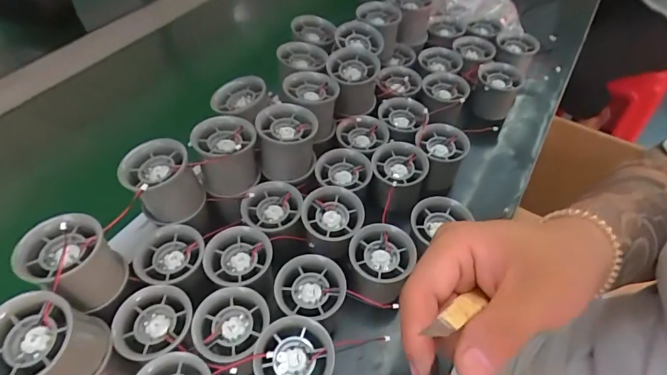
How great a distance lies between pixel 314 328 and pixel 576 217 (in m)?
0.19

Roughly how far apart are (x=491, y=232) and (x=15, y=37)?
94.5cm

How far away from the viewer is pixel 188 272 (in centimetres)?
32.8

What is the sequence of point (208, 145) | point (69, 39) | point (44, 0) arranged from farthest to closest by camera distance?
1. point (69, 39)
2. point (44, 0)
3. point (208, 145)

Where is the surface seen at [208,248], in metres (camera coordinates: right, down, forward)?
(-0.106, 0.051, 0.339)

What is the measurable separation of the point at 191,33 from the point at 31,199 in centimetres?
61.8

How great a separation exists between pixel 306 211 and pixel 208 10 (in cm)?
88.9

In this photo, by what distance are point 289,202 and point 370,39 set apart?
0.23 m

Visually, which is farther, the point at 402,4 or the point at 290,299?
the point at 402,4

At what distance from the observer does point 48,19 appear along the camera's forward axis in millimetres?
721

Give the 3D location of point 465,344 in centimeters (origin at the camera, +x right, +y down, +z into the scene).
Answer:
(5.9, 7.0, 17.9)

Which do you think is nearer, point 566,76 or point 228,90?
point 228,90

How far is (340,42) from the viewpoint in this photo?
468mm

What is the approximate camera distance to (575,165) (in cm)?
130.9

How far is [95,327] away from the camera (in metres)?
0.29

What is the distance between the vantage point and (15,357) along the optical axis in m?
0.24

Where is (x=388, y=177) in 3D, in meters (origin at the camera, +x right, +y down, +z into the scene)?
(0.055, -0.010, 0.400)

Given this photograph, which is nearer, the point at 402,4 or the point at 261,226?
the point at 261,226

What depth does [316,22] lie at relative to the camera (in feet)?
1.59

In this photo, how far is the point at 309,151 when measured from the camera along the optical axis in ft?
1.37

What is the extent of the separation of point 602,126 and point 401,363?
1.27m

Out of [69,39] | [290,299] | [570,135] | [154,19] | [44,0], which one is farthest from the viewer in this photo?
[570,135]

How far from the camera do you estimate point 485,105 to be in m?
0.51
